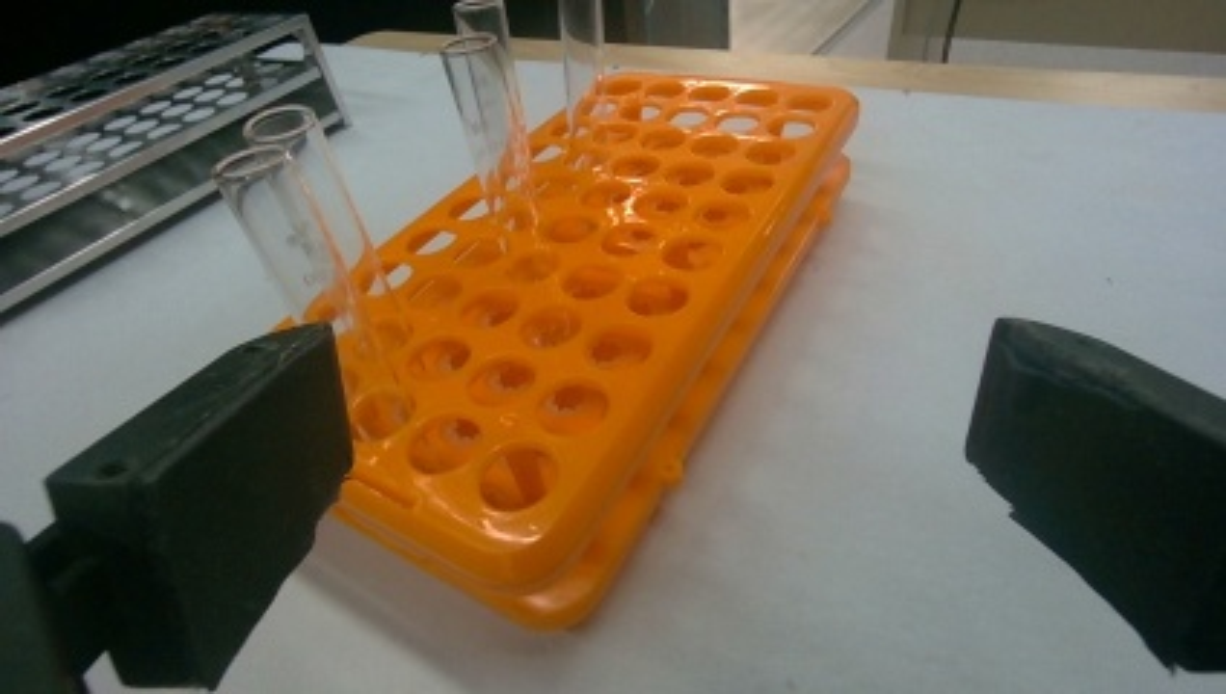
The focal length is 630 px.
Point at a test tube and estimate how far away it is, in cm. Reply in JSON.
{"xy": [258, 174], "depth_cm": 12.6}
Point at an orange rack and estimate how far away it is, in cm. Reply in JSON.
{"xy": [585, 319], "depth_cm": 17.7}
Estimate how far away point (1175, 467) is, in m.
0.061
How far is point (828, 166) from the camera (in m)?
0.239
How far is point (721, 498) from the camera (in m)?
0.185
